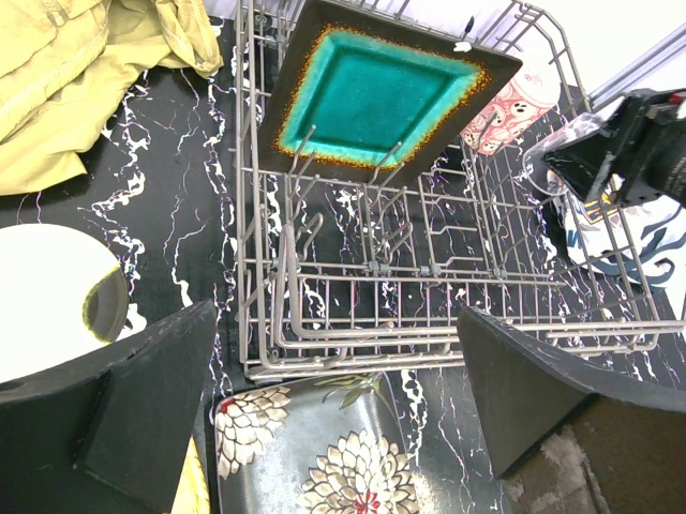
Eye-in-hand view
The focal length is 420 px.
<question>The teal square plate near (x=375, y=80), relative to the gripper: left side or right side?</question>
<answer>From what I can see, right.</answer>
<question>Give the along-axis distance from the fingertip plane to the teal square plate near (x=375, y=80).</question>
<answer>295mm from the fingertips.</answer>
